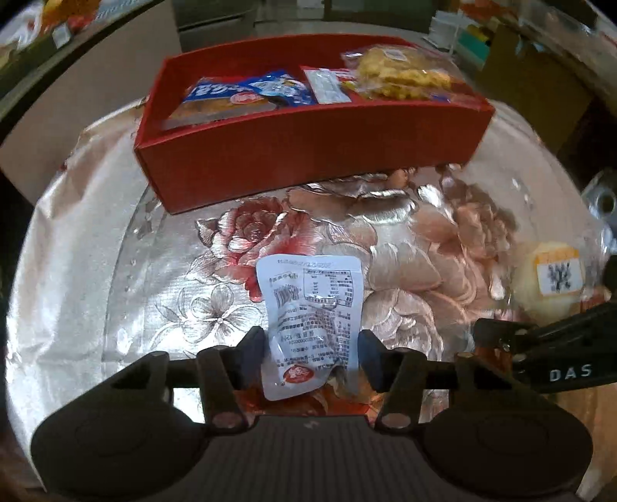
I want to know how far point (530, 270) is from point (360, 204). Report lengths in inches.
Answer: About 5.3 inches apart.
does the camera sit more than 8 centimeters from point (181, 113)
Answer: yes
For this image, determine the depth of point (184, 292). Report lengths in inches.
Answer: About 6.8 inches from the camera.
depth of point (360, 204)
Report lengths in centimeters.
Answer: Around 20.8 centimeters.
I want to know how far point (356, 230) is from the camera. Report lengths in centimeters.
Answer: It's roughly 19.7 centimeters from the lens.
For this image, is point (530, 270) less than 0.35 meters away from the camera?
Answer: yes
